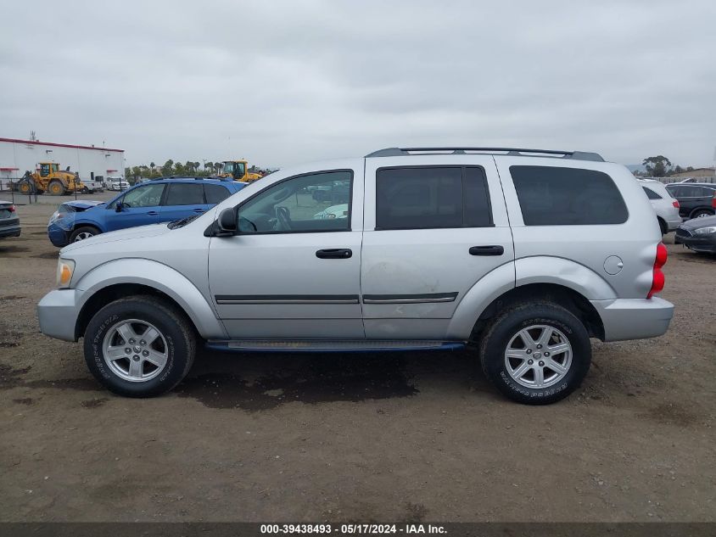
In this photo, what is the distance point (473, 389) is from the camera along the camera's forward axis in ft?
15.7

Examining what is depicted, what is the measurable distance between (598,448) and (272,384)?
8.32 ft

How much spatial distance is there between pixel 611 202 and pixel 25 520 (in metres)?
4.30

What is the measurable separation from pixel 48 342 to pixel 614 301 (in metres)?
5.25

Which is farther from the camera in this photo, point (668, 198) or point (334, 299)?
point (668, 198)

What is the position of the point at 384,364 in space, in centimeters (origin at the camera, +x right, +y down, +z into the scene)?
(25, 88, 539)

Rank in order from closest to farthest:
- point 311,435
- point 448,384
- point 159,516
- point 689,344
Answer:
point 159,516 → point 311,435 → point 448,384 → point 689,344

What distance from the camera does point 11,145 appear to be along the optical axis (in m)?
56.5

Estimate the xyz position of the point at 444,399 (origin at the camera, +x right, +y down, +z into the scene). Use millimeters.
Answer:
(674, 1023, 4598)

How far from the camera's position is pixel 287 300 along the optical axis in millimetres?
4398

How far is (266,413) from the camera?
4335 mm

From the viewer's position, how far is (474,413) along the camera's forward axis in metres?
4.33

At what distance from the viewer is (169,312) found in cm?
449

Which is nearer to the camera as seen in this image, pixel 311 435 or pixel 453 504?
pixel 453 504

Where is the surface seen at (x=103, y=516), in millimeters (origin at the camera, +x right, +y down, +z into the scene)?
(-1335, 1297, 3075)

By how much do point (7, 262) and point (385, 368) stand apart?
932cm

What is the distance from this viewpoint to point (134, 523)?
118 inches

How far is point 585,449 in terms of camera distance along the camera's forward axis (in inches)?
149

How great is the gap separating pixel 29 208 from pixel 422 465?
30.8 meters

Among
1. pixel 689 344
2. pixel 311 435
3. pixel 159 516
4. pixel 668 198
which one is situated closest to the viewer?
pixel 159 516

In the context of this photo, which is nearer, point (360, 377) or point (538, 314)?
point (538, 314)

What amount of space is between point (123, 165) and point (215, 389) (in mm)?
75719

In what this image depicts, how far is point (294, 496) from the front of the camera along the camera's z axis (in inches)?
128
